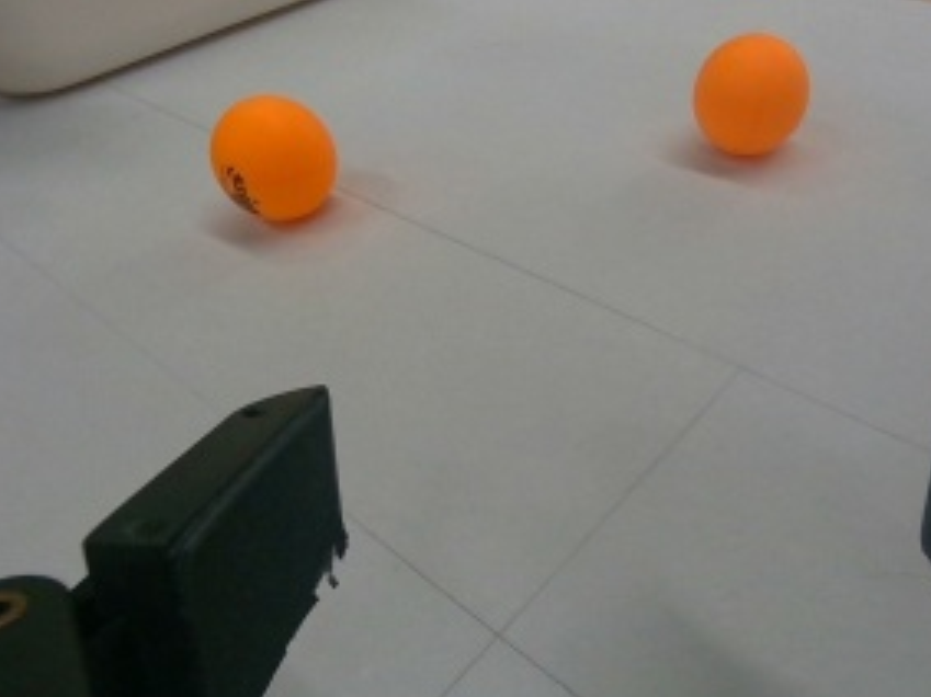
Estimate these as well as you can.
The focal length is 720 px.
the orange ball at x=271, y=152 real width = 4 centimetres
